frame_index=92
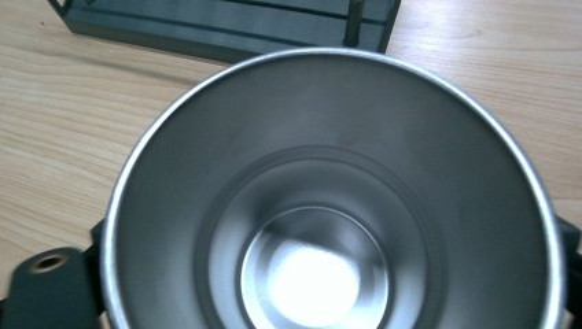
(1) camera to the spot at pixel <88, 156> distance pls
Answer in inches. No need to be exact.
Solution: 7 inches.
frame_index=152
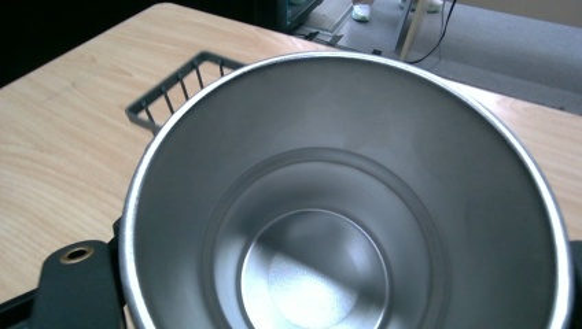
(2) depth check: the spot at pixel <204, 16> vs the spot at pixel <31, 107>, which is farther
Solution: The spot at pixel <204, 16>.
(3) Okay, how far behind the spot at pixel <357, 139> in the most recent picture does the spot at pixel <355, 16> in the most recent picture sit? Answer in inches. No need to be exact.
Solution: 68 inches.
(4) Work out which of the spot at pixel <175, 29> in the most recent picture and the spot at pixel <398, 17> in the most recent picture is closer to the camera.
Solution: The spot at pixel <175, 29> in the most recent picture.
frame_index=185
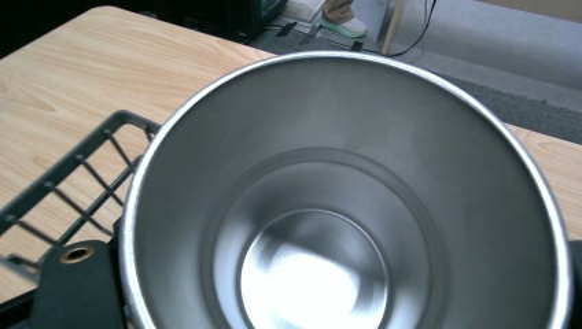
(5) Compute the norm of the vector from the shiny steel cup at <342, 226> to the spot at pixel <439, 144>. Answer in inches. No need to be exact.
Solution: 2 inches.
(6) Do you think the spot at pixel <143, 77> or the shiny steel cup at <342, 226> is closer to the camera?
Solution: The shiny steel cup at <342, 226>.
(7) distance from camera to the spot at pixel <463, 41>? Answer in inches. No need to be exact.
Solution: 64 inches.
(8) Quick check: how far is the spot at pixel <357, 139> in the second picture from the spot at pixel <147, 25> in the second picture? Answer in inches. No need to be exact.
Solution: 21 inches.
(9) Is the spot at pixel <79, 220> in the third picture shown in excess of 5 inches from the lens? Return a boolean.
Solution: True
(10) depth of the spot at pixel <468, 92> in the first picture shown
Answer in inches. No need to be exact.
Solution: 7 inches.
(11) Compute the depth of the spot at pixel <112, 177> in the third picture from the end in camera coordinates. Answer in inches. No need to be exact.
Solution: 6 inches.
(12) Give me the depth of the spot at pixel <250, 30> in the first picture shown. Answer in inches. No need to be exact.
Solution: 7 inches.
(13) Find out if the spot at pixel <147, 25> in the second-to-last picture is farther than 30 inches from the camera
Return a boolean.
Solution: False
